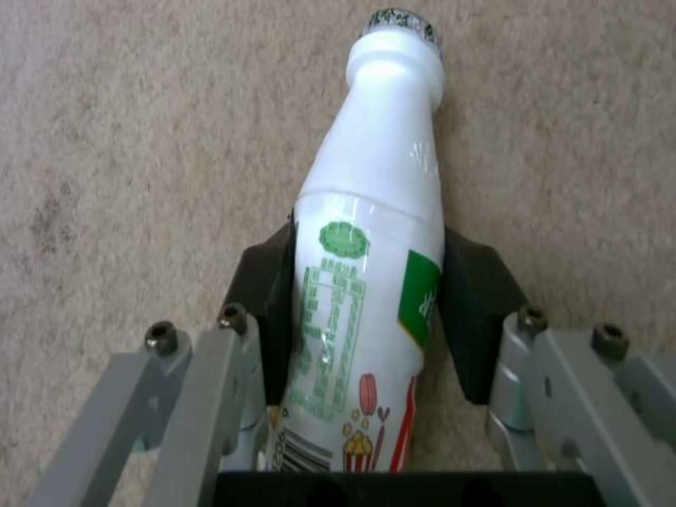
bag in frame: No.
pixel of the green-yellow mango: Not found.
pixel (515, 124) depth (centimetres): 12.6
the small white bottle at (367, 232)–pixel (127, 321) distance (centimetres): 12.1
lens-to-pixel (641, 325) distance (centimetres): 11.0
